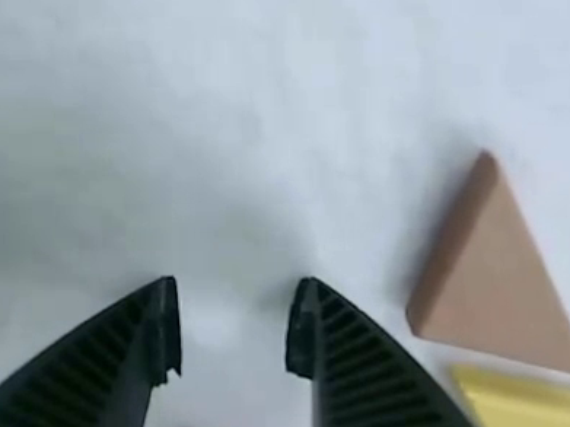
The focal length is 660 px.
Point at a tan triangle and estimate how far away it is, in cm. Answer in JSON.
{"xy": [487, 270], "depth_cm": 10.9}
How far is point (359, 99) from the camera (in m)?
0.10
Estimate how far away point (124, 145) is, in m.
0.11
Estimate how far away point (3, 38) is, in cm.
10.5
